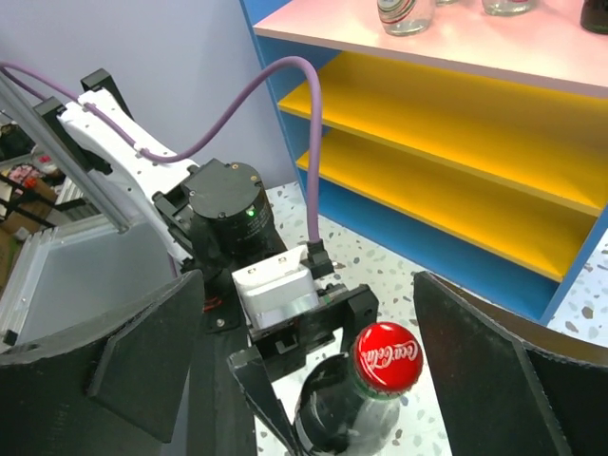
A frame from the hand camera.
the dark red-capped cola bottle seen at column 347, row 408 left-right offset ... 2.0 cm right
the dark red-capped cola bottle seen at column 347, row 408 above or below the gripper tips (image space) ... below
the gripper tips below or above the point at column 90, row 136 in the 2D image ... below
